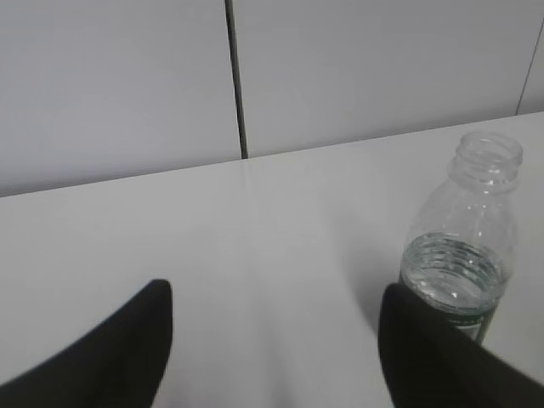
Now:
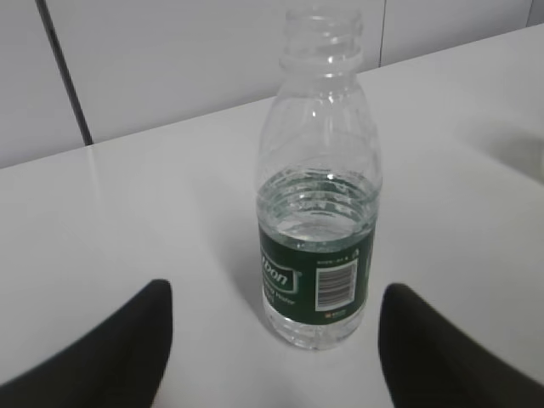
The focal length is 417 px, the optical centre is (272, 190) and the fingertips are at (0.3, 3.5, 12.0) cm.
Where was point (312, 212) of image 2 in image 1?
[441, 270]
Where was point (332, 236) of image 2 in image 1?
[458, 296]
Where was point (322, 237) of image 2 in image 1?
[449, 295]
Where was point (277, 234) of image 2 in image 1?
[408, 281]
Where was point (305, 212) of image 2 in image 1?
[434, 269]
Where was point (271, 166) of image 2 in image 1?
[420, 230]
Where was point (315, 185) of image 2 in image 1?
[449, 250]
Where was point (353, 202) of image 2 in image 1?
[480, 272]
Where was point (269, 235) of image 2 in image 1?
[404, 281]
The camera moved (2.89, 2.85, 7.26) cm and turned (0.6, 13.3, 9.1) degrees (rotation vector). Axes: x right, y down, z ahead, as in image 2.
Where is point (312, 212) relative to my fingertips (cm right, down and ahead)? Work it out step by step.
Match in image 1: (441, 270)
Lens distortion: small
Corrected for the turn = (441, 270) rotated by (-0.6, -13.3, -9.1) degrees = (347, 251)
Disparity in y = 251 - 212 = 39 px
Pixels from centre = 251 - 190 = 61 px
Depth = (focal length * move down - pixels from centre * move ahead) / disparity = (417 * 2.85 - 61 * 7.26) / 39 = (1188.45 - 442.86) / 39 = 745.59 / 39 = 19.1 cm
Right of the camera = (x - centre x) * depth / focal length = (312 - 272) * 19.1 / 417 = 1.8 cm
Down from the camera = (y - centre y) * depth / focal length = (212 - 190) * 19.1 / 417 = 1.0 cm
Offset = (right, down, depth) - fingertips = (1.8, 1.0, 19.1) - (0.3, 3.5, 12.0) = (1.5, -2.5, 7.1) cm
Would the fingertips close on that exact spot? no
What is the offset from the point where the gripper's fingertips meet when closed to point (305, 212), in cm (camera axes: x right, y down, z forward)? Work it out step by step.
Match in image 1: (434, 269)
Lens distortion: small
Corrected for the turn = (434, 269) rotated by (-0.6, -13.3, -9.1) degrees = (341, 251)
Disparity in y = 251 - 212 = 39 px
Pixels from centre = 251 - 190 = 61 px
Depth = (focal length * move down - pixels from centre * move ahead) / disparity = (417 * 2.85 - 61 * 7.26) / 39 = (1188.45 - 442.86) / 39 = 745.59 / 39 = 19.1 cm
Right of the camera = (x - centre x) * depth / focal length = (305 - 272) * 19.1 / 417 = 1.5 cm
Down from the camera = (y - centre y) * depth / focal length = (212 - 190) * 19.1 / 417 = 1.0 cm
Offset = (right, down, depth) - fingertips = (1.5, 1.0, 19.1) - (0.3, 3.5, 12.0) = (1.2, -2.5, 7.1) cm
Would the fingertips close on that exact spot? no
